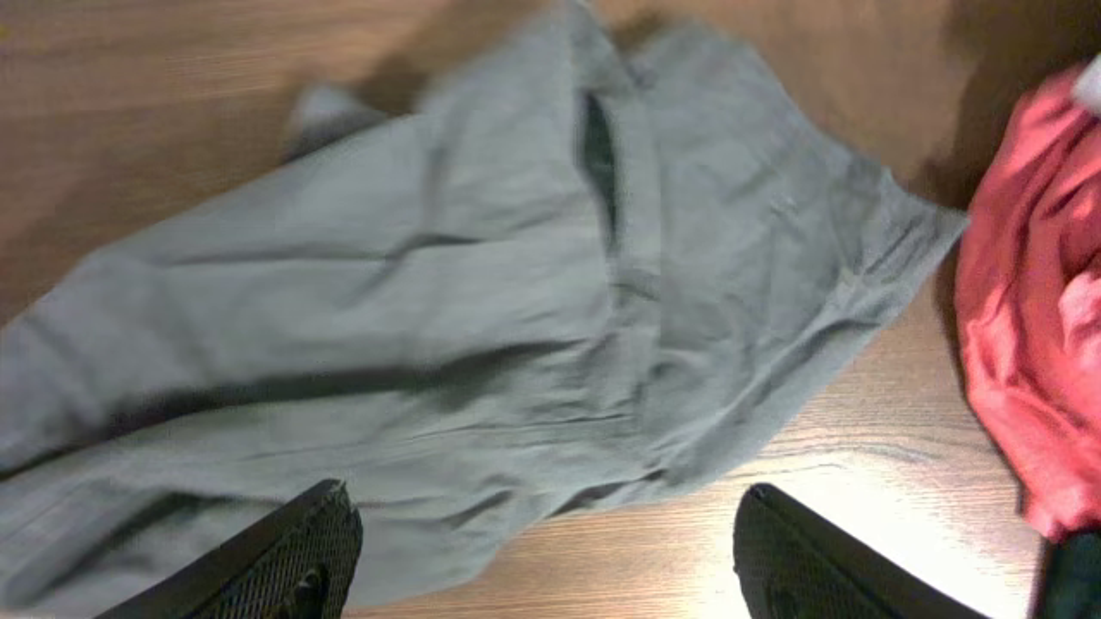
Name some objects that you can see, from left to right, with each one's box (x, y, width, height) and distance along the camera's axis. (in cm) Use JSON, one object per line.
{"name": "gray cloth", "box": [0, 5, 965, 611], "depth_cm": 31.7}
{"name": "red cloth", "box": [955, 67, 146, 473], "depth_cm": 30.6}

